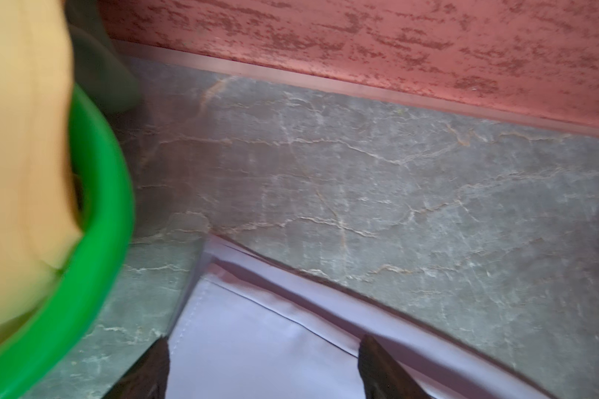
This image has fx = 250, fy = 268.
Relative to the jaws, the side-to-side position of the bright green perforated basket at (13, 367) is 7.7 cm to the left.
